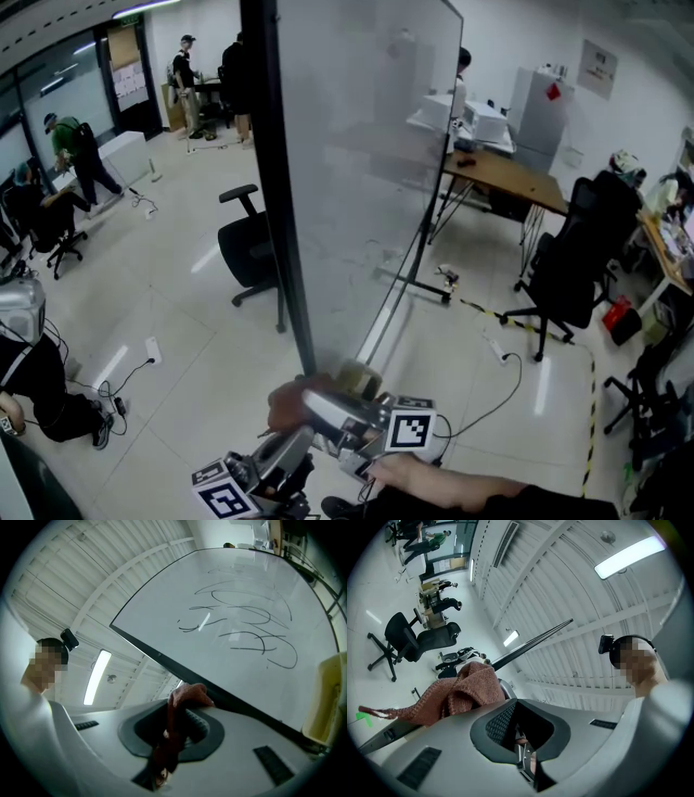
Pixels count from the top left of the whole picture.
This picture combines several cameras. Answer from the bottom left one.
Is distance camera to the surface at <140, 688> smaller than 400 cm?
yes
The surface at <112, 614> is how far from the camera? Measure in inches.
approximately 46.0 in
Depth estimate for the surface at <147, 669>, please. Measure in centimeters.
approximately 247.2 cm
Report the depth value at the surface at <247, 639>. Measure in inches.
approximately 3.9 in
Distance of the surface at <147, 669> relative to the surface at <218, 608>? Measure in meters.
approximately 2.532 m
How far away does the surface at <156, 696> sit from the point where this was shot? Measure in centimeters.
approximately 308.5 cm
